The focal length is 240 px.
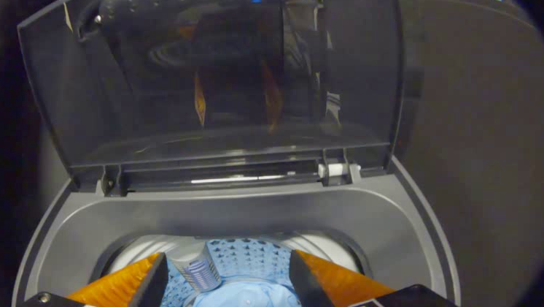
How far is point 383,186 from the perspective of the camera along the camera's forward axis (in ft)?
0.630

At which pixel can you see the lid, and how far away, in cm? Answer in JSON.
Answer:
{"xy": [211, 72], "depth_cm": 16.1}

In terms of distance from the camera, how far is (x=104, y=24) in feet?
0.391

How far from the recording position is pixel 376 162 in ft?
0.686

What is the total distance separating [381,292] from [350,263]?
12.7 cm

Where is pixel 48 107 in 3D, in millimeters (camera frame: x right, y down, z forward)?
(-207, -54, 147)

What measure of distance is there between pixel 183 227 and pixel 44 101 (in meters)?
0.199

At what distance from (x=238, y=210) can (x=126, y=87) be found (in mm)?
147

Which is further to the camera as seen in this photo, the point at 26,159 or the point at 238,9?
the point at 26,159

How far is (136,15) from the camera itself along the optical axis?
12.1 centimetres

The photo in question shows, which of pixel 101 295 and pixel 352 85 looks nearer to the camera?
pixel 101 295

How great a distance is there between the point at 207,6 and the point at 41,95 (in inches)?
7.08

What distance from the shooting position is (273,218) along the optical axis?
0.651 ft

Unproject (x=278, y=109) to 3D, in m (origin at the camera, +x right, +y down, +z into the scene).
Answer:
(0.006, -0.039, 0.183)

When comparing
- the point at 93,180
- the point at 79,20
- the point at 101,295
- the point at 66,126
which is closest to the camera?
the point at 101,295

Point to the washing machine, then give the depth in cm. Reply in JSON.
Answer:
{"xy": [240, 212], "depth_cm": 19.1}

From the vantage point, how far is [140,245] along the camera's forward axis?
195 mm

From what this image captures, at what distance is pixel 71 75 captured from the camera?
13.8 cm

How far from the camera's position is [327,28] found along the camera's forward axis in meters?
0.152
